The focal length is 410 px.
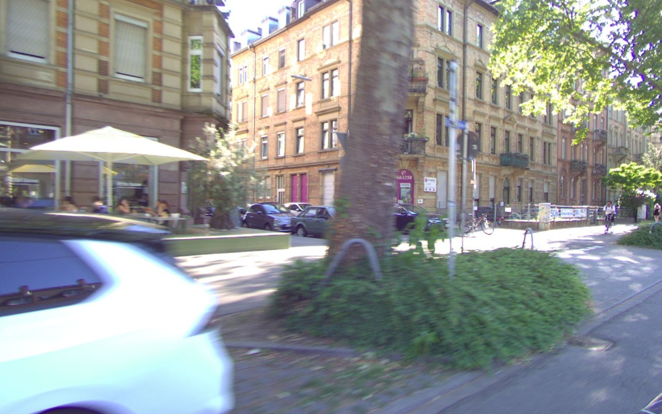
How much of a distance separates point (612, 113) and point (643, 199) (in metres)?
20.7

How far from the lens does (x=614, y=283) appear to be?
8.23m

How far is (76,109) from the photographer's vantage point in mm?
13146

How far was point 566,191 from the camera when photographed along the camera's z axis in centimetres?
4194

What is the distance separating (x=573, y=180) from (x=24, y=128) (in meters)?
45.4

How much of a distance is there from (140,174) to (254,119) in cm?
1887

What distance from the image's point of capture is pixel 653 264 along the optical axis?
1070 cm

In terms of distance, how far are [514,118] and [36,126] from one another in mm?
31536

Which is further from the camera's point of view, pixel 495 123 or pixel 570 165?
pixel 570 165

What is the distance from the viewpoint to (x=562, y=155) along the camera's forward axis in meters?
40.6

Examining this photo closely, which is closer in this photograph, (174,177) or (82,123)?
(82,123)

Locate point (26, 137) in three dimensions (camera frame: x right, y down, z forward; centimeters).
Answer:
(-1213, -265, 1619)

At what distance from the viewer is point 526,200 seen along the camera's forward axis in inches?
1374

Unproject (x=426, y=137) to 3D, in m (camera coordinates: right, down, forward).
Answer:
(5.64, -3.97, 24.71)

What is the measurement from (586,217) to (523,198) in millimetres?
7594

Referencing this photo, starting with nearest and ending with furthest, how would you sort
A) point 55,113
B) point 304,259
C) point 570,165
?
point 304,259
point 55,113
point 570,165

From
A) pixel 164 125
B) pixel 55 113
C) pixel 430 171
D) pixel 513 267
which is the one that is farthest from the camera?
pixel 430 171

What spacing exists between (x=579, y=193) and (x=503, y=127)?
58.9ft

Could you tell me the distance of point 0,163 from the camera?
16.3 m

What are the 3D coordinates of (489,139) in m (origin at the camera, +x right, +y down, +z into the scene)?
(11.65, -4.76, 30.77)

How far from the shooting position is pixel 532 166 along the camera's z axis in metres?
35.6

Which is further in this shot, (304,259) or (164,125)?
(164,125)

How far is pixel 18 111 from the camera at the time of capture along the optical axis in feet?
40.0
